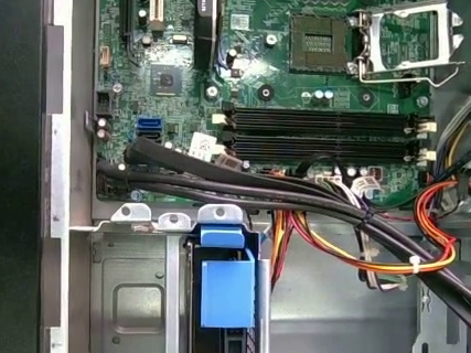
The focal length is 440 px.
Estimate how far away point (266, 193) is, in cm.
24.4
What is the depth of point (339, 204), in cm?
25.5
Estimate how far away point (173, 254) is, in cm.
17.3
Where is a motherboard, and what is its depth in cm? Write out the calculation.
Location: (226, 66)
Endpoints: (96, 81), (428, 84)
Apparent size = √((428 − 96)² + (84 − 81)²) = 332 px
True size ≈ 24.3 cm
Distance = focal length × true size ÷ apparent size = 440 × 24.3 ÷ 332 = 32.2 cm
